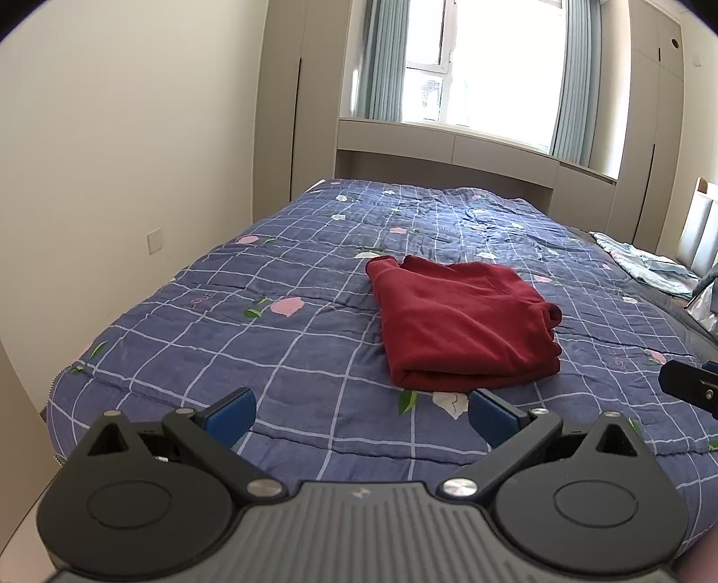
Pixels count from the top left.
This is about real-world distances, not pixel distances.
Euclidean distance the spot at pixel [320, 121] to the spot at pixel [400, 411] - 77.2 in
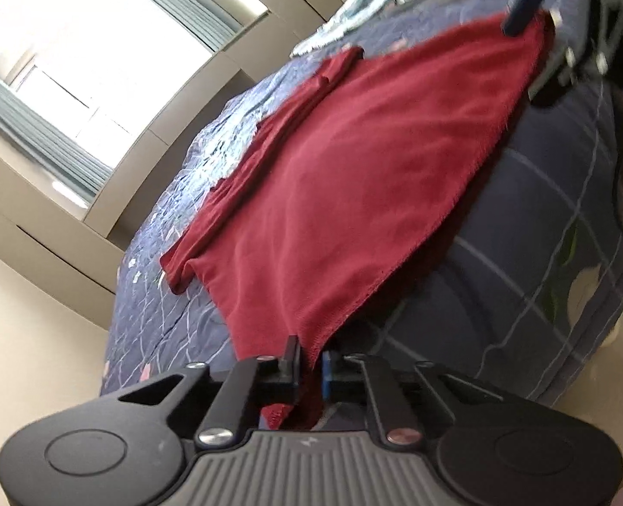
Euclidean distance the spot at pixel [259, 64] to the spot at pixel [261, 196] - 73.7 in
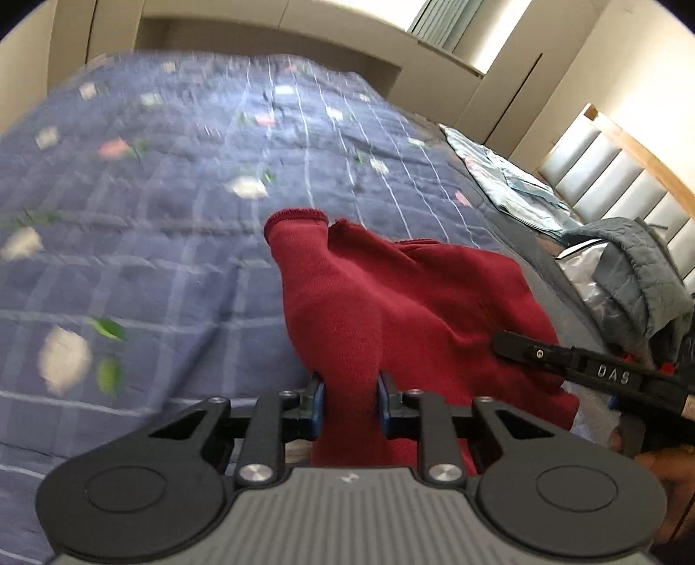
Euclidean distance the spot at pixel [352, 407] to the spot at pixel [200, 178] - 14.0 in
